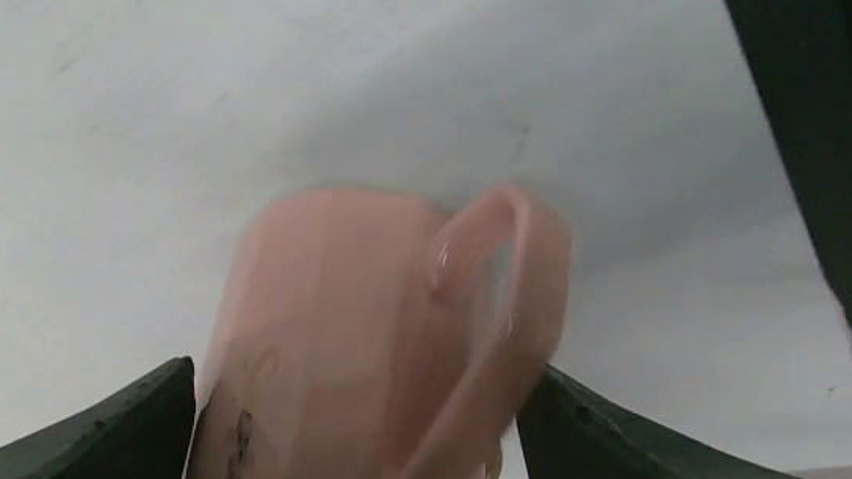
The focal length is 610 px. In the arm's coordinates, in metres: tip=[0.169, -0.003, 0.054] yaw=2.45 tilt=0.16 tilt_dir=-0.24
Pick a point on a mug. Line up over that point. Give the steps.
Mug: at (365, 378)
Where the gripper would land: (354, 365)
Gap right in the picture ≈ 0.004 m
Gap up in the picture ≈ 0.017 m (measured parallel to the ground, though from here the point appears below the landing spot)
Picture right, in the arm's axes = (cos(yaw), sin(yaw)) = (cos(2.45), sin(2.45)) = (-0.770, 0.638)
Picture up, in the arm's axes = (-sin(yaw), cos(yaw)) = (-0.638, -0.770)
Move = gap right × picture right + gap up × picture up = 0.004 × (-0.770, 0.638) + 0.017 × (-0.638, -0.770) = (-0.014, -0.011) m
Target = tip + move = (0.169, -0.003) + (-0.014, -0.011) = (0.155, -0.014) m
Distance to move = √((-0.014)² + (-0.011)²) = 0.018 m
Already lined up (within 0.02 m)? 0.018 < 0.02, so yes
